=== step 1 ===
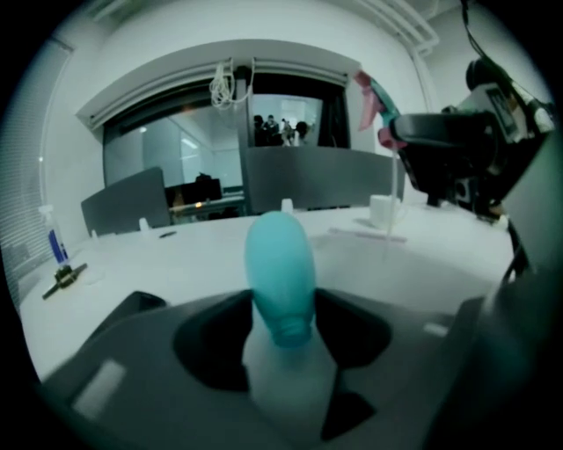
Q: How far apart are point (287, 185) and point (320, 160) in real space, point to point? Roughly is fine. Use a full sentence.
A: Going straight from point (287, 185) to point (320, 160) covers 16 centimeters.
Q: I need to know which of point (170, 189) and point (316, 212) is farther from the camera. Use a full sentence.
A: Between point (170, 189) and point (316, 212), the greater distance from the camera belongs to point (170, 189).
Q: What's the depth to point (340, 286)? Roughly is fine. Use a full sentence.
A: The distance from the camera to point (340, 286) is 15 centimeters.
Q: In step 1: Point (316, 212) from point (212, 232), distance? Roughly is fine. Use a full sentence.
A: The vector from point (316, 212) to point (212, 232) has a length of 37 centimeters.
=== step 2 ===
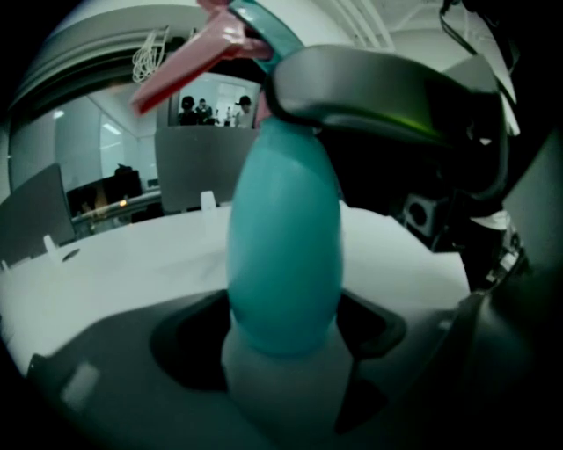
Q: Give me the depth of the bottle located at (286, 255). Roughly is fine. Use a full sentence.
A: The bottle located at (286, 255) appears at a camera distance of 5 centimeters.
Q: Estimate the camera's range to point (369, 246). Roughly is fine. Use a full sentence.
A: The z-distance from the camera to point (369, 246) is 21 centimeters.
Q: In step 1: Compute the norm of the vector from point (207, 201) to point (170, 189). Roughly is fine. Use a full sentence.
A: From point (207, 201) to point (170, 189) it is 42 centimeters.
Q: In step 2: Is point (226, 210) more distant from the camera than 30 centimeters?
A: yep
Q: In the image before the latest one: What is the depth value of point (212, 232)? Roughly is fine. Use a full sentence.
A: The estimated depth of point (212, 232) from the camera is 37 centimeters.
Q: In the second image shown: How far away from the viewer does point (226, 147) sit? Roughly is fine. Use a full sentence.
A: Relative to the camera, point (226, 147) sits at a depth of 35 centimeters.
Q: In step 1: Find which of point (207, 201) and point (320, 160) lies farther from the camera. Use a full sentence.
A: Ranking point (207, 201) and point (320, 160) by depth, the farther comes out as point (207, 201).
